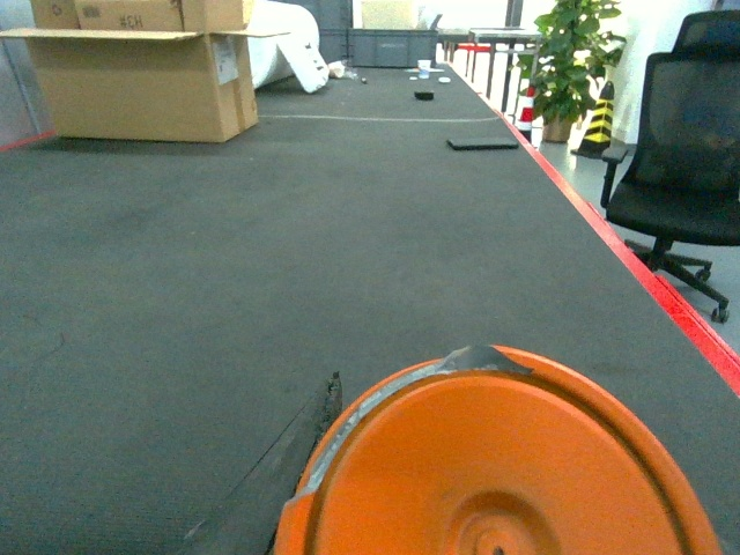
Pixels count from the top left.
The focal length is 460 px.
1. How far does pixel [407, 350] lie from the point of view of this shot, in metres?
0.467 m
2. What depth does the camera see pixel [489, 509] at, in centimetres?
7.4 cm
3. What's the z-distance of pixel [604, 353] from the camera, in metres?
0.470 m
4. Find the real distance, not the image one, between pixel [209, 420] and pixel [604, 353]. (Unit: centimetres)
38.2 cm
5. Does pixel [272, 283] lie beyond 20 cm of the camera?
yes
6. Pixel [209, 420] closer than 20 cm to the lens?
no
